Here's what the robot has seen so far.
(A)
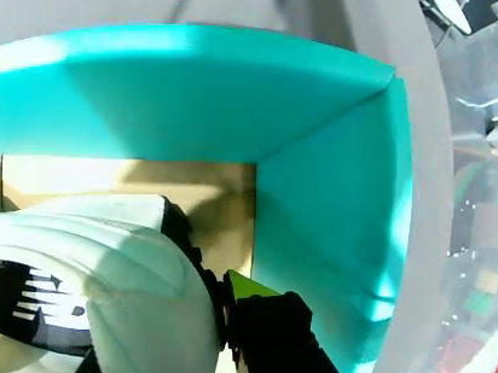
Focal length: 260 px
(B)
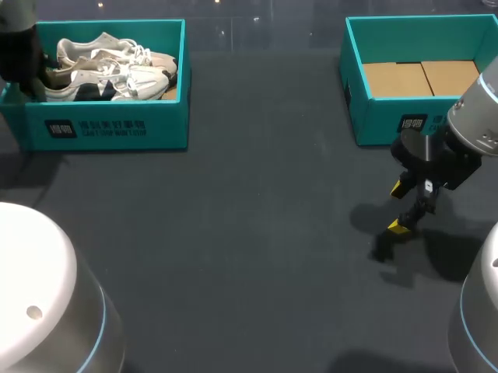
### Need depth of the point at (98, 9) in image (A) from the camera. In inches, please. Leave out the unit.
6.3

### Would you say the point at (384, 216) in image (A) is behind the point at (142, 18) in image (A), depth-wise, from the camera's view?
no

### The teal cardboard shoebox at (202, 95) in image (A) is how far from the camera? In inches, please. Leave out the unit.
2.7

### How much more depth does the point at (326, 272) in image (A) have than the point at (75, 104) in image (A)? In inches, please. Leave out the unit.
1.0

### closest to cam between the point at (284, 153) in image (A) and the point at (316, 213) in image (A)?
point at (316, 213) in image (A)

